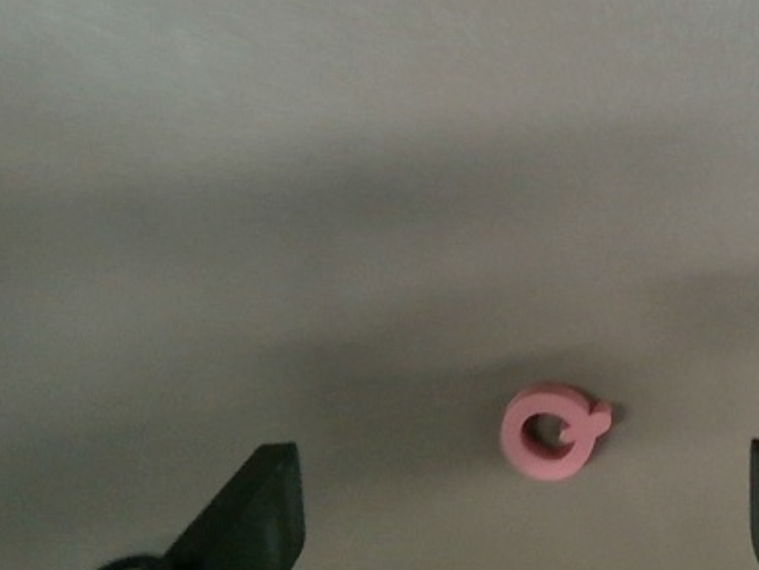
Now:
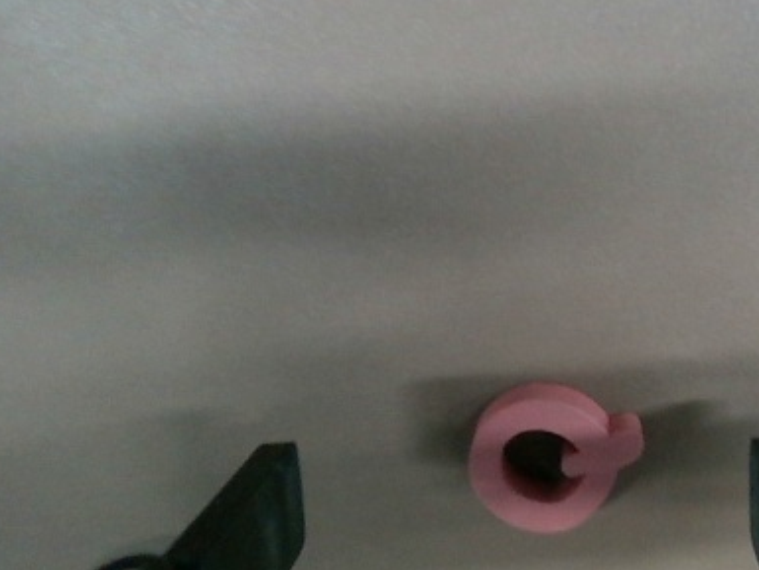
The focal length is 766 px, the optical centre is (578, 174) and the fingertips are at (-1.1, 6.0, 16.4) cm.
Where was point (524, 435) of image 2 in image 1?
[535, 416]
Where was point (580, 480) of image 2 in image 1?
[573, 444]
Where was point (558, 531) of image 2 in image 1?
[559, 478]
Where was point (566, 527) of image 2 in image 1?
[564, 475]
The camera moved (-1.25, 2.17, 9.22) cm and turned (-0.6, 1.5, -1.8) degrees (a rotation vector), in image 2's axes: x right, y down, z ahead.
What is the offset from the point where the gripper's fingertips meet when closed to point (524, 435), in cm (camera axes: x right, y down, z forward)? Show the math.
Match in image 1: (535, 416)
Lens distortion: small
Corrected for the turn = (535, 416) rotated by (0.6, -1.5, 1.8) degrees = (508, 406)
Parallax in y = 406 - 435 = -29 px
Pixels from centre = 406 - 174 = 232 px
Depth = (focal length * move down - pixels from centre * move ahead) / parallax = (766 * 2.17 - 232 * 9.22) / (-29) = (1662.22 - 2139.04) / (-29) = -476.82 / (-29) = 16.4 cm
Right of the camera = (x - centre x) * depth / focal length = (524 - 578) * 16.4 / 766 = -1.2 cm
Down from the camera = (y - centre y) * depth / focal length = (435 - 174) * 16.4 / 766 = 5.6 cm
Offset = (right, down, depth) - fingertips = (-1.2, 5.6, 16.4) - (-1.1, 6.0, 16.4) = (-0.1, -0.4, 0.0) cm
Between the fingers? yes
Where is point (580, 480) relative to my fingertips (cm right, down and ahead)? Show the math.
Match in image 1: (573, 444)
Lens distortion: small
Corrected for the turn = (573, 444) rotated by (0.6, -1.5, 1.8) degrees = (545, 435)
Parallax in y = 435 - 480 = -45 px
Pixels from centre = 435 - 174 = 261 px
Depth = (focal length * move down - pixels from centre * move ahead) / parallax = (766 * 2.17 - 261 * 9.22) / (-45) = (1662.22 - 2406.42) / (-45) = -744.2 / (-45) = 16.5 cm
Right of the camera = (x - centre x) * depth / focal length = (580 - 578) * 16.5 / 766 = 0.0 cm
Down from the camera = (y - centre y) * depth / focal length = (480 - 174) * 16.5 / 766 = 6.6 cm
Offset = (right, down, depth) - fingertips = (0.0, 6.6, 16.5) - (-1.1, 6.0, 16.4) = (1.1, 0.6, 0.1) cm
Between the fingers? yes
